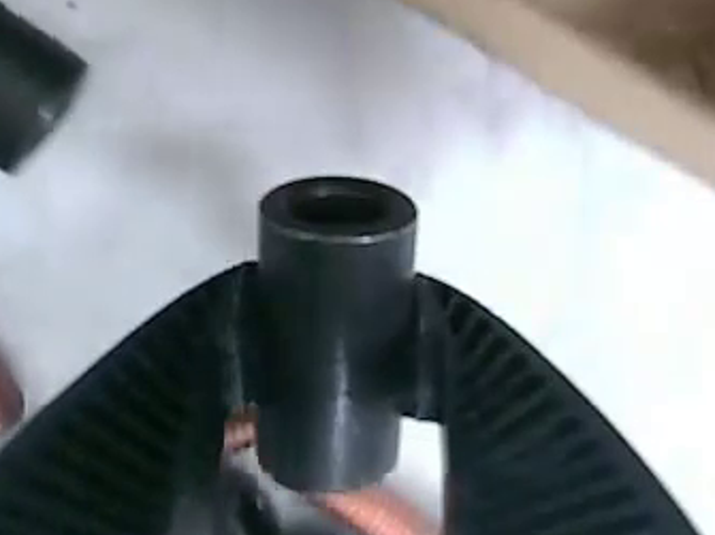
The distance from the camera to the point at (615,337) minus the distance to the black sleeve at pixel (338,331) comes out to 1.2 inches.
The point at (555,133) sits 5.3 inches from the camera.
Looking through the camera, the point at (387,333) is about 4.6 inches away.
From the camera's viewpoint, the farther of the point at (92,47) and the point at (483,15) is the point at (92,47).
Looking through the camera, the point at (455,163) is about 5.4 inches away.
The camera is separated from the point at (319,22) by 5.1 inches.
